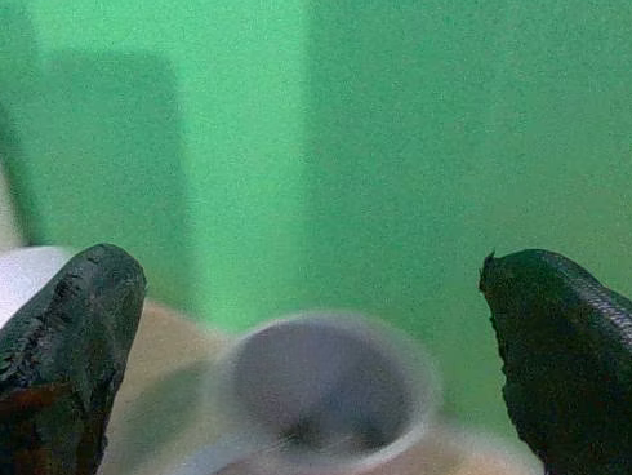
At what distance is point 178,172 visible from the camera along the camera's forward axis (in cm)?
31.1

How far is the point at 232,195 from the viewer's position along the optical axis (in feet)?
0.971

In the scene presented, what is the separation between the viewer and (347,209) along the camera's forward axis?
0.855 feet

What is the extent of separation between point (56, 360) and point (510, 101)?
18.8cm

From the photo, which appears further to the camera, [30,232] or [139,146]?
[30,232]

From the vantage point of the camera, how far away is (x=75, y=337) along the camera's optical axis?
0.225 ft

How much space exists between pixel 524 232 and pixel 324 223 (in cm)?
9.6

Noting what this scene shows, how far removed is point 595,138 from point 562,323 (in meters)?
0.140

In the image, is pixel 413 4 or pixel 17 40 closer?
pixel 413 4

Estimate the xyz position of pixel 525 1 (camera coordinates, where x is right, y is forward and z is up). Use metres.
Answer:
(0.074, 0.189, 0.083)

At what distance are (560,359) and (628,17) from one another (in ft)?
0.480

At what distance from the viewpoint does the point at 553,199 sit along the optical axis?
0.685 ft

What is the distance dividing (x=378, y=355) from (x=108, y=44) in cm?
23.7

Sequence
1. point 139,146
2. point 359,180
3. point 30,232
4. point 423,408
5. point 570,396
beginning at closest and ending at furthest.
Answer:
point 570,396, point 423,408, point 359,180, point 139,146, point 30,232

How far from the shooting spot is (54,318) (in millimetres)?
68

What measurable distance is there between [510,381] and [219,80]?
0.224 meters

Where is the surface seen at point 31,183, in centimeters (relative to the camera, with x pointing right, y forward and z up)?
(-22.0, 38.9, 4.1)

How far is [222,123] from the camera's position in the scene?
0.281 m

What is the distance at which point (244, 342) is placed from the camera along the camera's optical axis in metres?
0.215

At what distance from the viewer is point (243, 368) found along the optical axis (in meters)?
0.209

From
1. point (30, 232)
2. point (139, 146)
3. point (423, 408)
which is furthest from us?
point (30, 232)

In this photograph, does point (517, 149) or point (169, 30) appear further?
point (169, 30)

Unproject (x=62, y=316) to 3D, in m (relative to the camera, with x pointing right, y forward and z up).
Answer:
(-0.035, 0.069, -0.011)
